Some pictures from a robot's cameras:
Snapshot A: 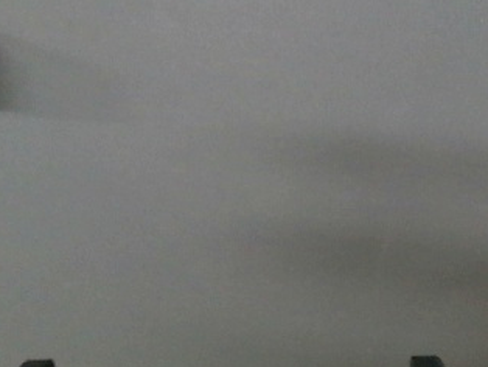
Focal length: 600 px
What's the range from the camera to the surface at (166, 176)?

56.1cm or so.

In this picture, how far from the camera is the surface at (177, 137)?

Depth: 54.7cm.

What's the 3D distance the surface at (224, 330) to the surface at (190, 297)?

roughly 4.9cm

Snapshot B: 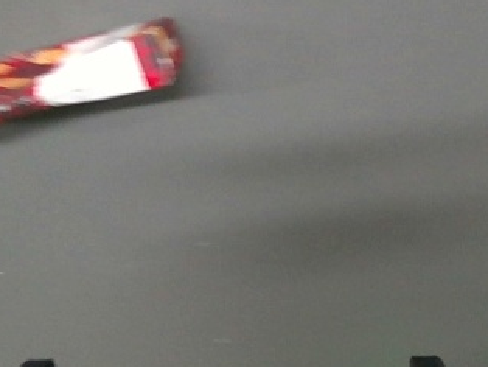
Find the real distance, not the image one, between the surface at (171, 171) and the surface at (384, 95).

Somewhere around 21.6cm.

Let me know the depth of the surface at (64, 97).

That's 45.0cm.

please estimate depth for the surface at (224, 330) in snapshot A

61.2cm, roughly.

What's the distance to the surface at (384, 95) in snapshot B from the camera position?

56.1cm or so.

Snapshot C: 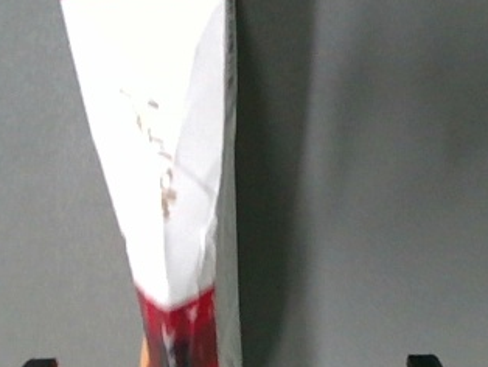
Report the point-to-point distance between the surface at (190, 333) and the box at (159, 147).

~4.8cm

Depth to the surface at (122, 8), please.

Maybe 14.0cm.

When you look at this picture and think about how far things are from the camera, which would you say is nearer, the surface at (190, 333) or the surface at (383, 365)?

I'd say the surface at (190, 333).

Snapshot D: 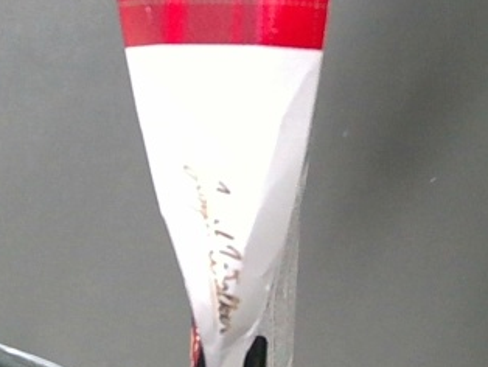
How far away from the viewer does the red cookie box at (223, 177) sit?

Roughly 12.9cm from the viewpoint.

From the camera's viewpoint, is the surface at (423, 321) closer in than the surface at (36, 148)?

No

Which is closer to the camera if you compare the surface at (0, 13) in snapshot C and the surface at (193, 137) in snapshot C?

The closer one is the surface at (193, 137) in snapshot C.

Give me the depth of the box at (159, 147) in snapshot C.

14.4cm from the camera.

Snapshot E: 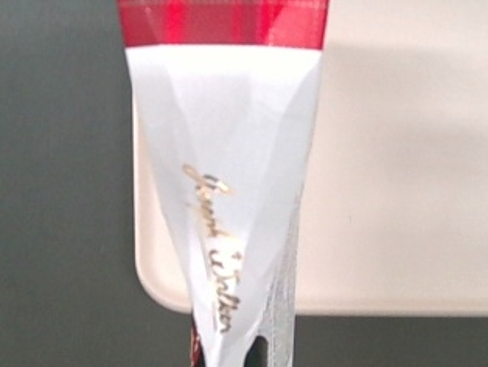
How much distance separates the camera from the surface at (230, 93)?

About 12.7cm from the camera.

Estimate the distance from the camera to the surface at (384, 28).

It's roughly 34.9cm from the lens.

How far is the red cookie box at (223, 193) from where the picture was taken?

That's 12.8cm.

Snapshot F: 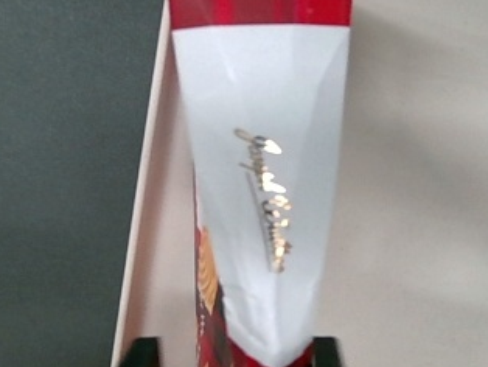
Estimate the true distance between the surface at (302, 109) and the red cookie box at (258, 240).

It's about 2.9cm.

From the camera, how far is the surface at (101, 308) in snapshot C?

Around 28.0cm.

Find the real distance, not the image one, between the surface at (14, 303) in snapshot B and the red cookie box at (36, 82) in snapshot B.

About 27.6cm, straight-line.

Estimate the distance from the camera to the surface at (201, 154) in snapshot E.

About 12.8cm from the camera.

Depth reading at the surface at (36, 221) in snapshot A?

It's roughly 58.7cm from the lens.

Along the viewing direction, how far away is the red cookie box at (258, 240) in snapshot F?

About 12.9cm.

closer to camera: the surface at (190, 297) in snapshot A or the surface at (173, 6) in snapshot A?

It looks like the surface at (173, 6) in snapshot A is nearer.

